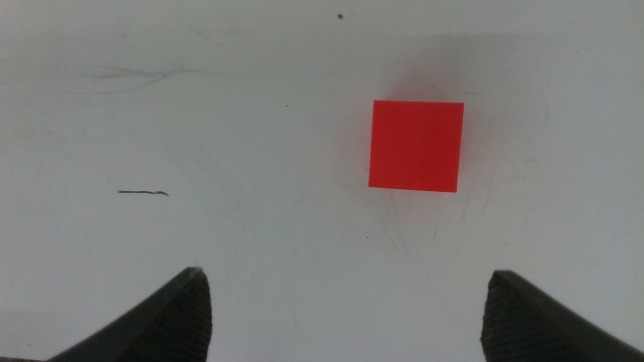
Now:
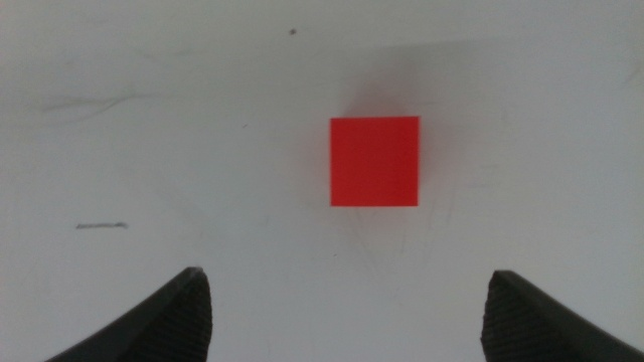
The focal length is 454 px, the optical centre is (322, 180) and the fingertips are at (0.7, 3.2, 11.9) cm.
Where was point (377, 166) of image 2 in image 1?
[418, 150]
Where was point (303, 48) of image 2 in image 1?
[349, 33]
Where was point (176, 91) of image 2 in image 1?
[223, 68]
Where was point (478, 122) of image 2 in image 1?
[521, 114]
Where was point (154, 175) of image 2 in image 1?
[196, 147]
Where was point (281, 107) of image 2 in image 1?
[324, 88]
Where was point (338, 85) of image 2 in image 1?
[382, 71]
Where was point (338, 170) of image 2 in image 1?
[379, 151]
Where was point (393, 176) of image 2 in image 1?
[434, 160]
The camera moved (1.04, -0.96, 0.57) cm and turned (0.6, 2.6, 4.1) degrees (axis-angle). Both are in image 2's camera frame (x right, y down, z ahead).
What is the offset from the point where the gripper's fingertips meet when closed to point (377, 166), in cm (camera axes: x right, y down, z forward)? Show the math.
Match in image 1: (418, 150)
Lens distortion: small
Without the rotation = (418, 150) rotated by (-0.6, -2.6, -4.1) degrees = (394, 149)
Disparity in x = 394 - 377 = 17 px
Pixels from centre = 394 - 322 = 72 px
Depth = (focal length * move right - pixels from centre * move ahead) / disparity = (454 * 1.04 - 72 * 0.57) / 17 = (472.16 - 41.04) / 17 = 431.12 / 17 = 25.4 cm
Right of the camera = (x - centre x) * depth / focal length = (377 - 322) * 25.4 / 454 = 3.1 cm
Down from the camera = (y - centre y) * depth / focal length = (166 - 180) * 25.4 / 454 = -0.8 cm
Offset = (right, down, depth) - fingertips = (3.1, -0.8, 25.4) - (0.7, 3.2, 11.9) = (2.4, -4.0, 13.5) cm
Between the fingers? no
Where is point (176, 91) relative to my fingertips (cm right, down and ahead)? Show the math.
Match in image 1: (223, 68)
Lens distortion: small
Without the rotation = (223, 68) rotated by (-0.6, -2.6, -4.1) degrees = (194, 80)
Disparity in x = 194 - 176 = 18 px
Pixels from centre = 194 - 322 = -128 px
Depth = (focal length * move right - pixels from centre * move ahead) / disparity = (454 * 1.04 - (-128) * 0.57) / 18 = (472.16 - (-72.96)) / 18 = 545.12 / 18 = 30.3 cm
Right of the camera = (x - centre x) * depth / focal length = (176 - 322) * 30.3 / 454 = -9.7 cm
Down from the camera = (y - centre y) * depth / focal length = (91 - 180) * 30.3 / 454 = -5.9 cm
Offset = (right, down, depth) - fingertips = (-9.7, -5.9, 30.3) - (0.7, 3.2, 11.9) = (-10.4, -9.1, 18.4) cm
Between the fingers? no
